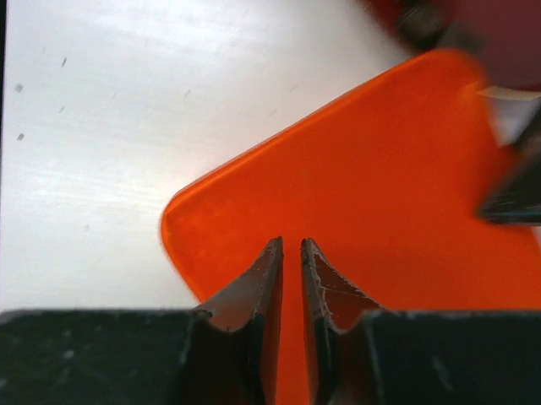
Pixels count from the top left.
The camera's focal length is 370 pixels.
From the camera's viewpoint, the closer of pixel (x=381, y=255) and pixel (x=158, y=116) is pixel (x=381, y=255).
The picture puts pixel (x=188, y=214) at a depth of 177 millimetres.
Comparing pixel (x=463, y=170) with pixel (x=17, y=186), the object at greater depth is pixel (x=17, y=186).
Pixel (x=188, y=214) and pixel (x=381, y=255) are 103 millimetres apart.
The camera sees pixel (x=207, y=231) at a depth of 180 millimetres.
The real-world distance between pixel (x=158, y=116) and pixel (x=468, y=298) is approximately 217 millimetres.
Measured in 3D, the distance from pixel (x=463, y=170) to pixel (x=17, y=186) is 265 millimetres.
